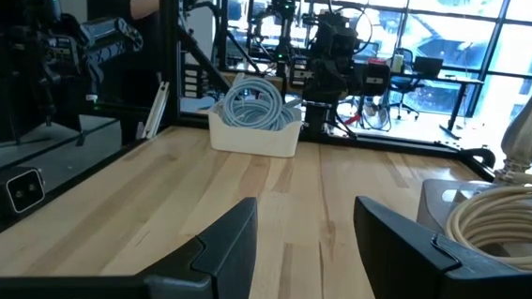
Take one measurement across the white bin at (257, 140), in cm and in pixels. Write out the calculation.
Physical span: about 18.1 cm
Edge pixels: (210, 126), (298, 134)
Span in the image = sqrt((298 - 210)^2 + (134 - 126)^2) = 88 px
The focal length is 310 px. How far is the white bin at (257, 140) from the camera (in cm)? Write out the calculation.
Distance = focal length * physical span / span in the image = 310 * 18.1 / 88 = 63.8 cm
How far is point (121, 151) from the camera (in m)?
0.58
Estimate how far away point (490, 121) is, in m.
4.36
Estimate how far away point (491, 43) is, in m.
4.10
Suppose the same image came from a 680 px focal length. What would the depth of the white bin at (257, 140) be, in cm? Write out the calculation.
Distance = focal length * physical span / span in the image = 680 * 18.1 / 88 = 139.9 cm
